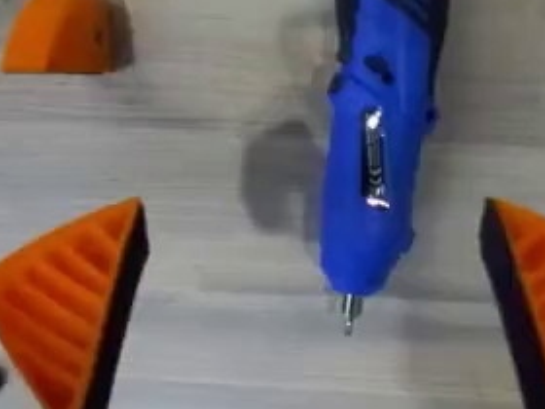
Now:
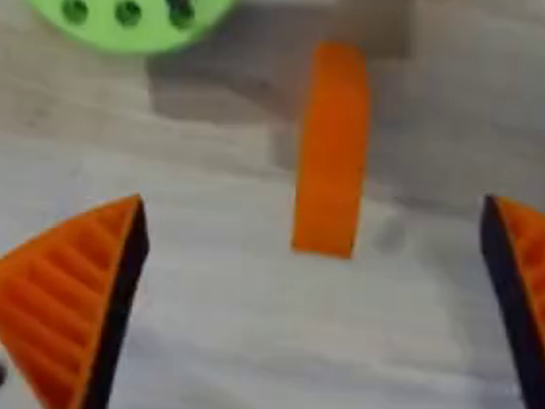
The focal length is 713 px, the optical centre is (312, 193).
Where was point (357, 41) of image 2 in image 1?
out of view
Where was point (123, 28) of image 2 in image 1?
out of view
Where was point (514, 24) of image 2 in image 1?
out of view
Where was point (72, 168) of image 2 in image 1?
out of view
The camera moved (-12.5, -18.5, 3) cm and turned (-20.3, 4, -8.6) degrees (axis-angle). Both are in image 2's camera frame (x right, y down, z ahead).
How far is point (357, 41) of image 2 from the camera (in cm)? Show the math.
Same point in image 1: out of view, so can't triangulate
Depth ≈ 27.7 cm
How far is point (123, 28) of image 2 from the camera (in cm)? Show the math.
Same point in image 1: out of view, so can't triangulate
Depth ≈ 25.4 cm
